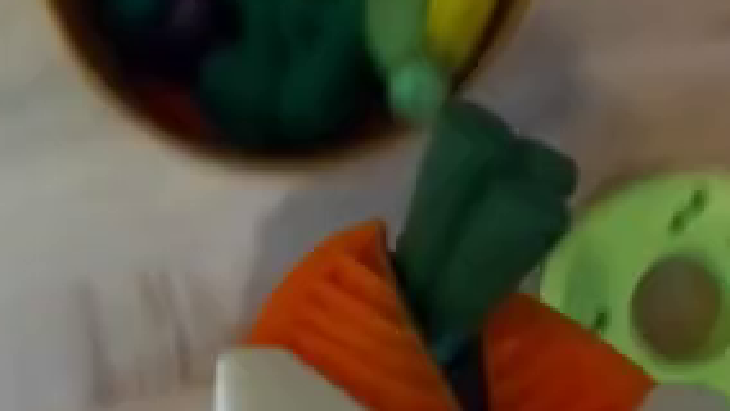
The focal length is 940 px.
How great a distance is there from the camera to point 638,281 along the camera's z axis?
0.36 meters

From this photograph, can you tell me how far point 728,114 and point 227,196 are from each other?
0.587ft

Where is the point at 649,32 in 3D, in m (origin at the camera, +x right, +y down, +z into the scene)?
(0.097, -0.060, 0.358)

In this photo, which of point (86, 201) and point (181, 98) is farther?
point (86, 201)

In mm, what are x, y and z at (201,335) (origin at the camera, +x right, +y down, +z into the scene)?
(-61, 49, 344)

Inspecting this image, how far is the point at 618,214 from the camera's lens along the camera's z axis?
34.1cm

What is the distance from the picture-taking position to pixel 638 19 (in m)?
0.36

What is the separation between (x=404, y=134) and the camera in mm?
250

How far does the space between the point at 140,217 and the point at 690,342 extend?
0.20m

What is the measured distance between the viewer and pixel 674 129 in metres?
0.36

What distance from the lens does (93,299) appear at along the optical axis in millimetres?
339

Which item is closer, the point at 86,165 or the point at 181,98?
the point at 181,98

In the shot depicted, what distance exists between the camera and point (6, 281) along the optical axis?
0.34m

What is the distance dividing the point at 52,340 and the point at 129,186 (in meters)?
0.07

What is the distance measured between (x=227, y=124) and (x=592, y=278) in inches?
5.50

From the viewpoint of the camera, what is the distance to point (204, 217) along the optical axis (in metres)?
0.34

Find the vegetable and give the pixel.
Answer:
[479, 224]

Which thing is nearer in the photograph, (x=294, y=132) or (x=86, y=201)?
(x=294, y=132)
